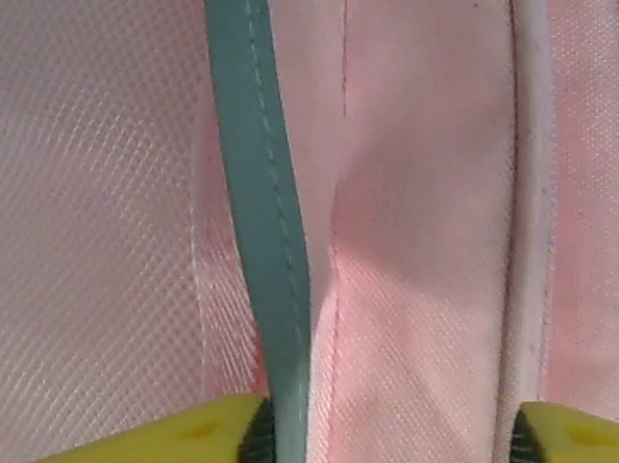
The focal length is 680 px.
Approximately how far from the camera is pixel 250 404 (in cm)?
9.0

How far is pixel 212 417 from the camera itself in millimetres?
86

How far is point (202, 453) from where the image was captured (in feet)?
0.252

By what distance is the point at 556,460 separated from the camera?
7.3 cm

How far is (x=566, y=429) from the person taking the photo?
3.11 inches

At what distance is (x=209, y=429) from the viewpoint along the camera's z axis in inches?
3.28

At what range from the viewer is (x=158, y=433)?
0.083 m
